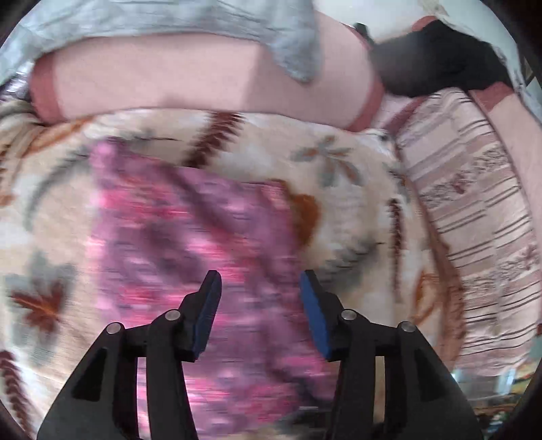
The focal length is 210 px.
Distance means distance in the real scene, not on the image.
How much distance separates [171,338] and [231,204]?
170 mm

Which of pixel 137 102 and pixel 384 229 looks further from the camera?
pixel 384 229

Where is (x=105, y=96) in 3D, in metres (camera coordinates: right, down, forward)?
(-0.241, -0.194, 0.208)

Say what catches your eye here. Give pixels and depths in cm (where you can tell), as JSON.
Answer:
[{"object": "cloth", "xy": [190, 230]}, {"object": "blanket", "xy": [339, 176], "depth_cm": 33.4}]

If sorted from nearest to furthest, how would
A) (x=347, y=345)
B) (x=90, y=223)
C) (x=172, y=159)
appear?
(x=347, y=345) → (x=90, y=223) → (x=172, y=159)

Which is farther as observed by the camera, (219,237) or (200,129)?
(200,129)

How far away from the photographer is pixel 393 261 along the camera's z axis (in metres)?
0.306

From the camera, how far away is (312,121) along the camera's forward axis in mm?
382

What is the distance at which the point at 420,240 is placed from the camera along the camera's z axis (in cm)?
37.1

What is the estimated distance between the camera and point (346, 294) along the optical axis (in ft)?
0.807

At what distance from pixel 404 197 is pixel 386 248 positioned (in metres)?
0.181

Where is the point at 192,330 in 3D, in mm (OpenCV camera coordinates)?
(-27, 42, 70)

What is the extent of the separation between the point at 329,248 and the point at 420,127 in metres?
0.432

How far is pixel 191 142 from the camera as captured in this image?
0.261m

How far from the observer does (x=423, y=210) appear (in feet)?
1.385

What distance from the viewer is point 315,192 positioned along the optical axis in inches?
11.76

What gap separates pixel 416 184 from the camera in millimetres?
441

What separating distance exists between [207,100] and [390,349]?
364mm
